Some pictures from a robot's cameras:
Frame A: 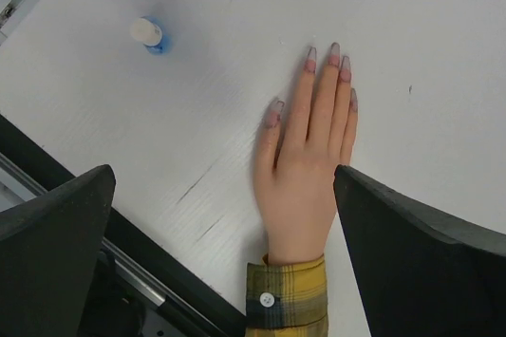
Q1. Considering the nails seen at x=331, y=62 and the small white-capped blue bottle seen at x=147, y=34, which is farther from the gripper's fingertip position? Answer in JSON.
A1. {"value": "nails"}

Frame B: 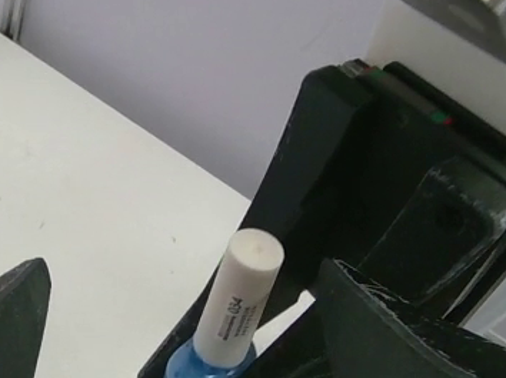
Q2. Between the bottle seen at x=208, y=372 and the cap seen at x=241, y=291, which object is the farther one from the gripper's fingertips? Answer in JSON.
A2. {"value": "bottle"}

